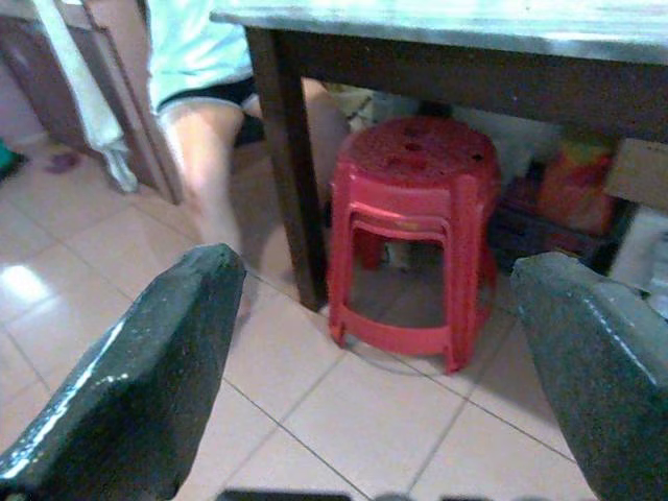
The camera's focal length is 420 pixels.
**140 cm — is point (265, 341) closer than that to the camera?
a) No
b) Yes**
b) Yes

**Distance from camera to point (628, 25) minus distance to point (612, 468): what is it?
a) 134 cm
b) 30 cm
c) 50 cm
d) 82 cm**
b) 30 cm

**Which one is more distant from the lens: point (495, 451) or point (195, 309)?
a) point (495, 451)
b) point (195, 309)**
a) point (495, 451)

